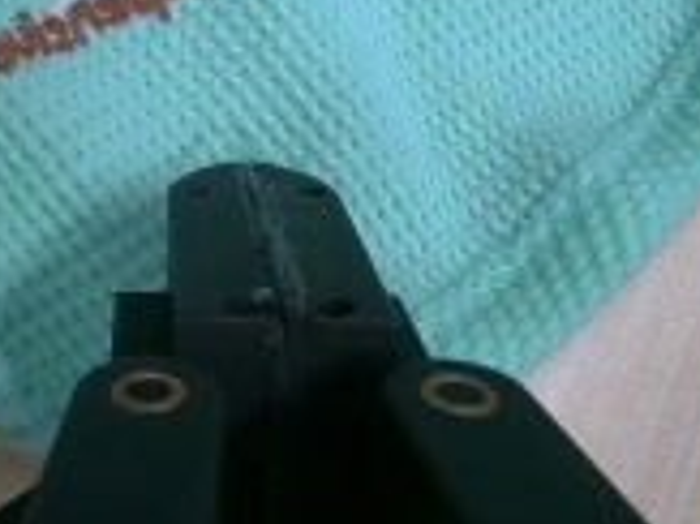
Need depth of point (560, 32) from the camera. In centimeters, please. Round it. 14
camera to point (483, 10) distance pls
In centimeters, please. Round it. 13
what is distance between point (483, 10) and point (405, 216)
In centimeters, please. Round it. 4
